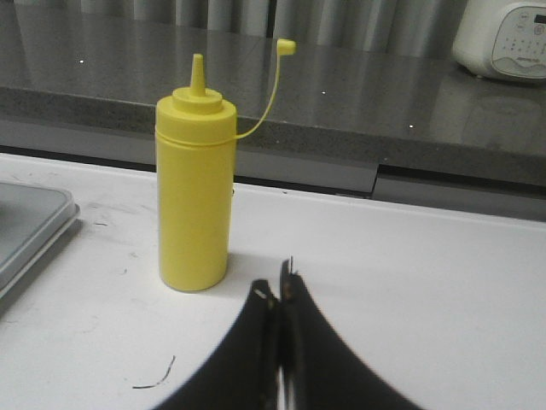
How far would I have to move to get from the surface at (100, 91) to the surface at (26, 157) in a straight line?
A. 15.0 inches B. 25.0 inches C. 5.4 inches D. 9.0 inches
C
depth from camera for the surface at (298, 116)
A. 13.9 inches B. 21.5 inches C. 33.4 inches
B
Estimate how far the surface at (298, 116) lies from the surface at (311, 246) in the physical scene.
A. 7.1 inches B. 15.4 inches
A
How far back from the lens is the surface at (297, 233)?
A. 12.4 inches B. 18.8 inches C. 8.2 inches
B
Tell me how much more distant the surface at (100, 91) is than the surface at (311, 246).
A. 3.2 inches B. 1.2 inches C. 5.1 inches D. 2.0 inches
A
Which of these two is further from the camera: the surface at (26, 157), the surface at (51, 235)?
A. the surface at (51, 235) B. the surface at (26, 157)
B
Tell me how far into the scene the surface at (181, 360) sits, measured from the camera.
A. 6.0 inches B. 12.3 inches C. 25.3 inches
B
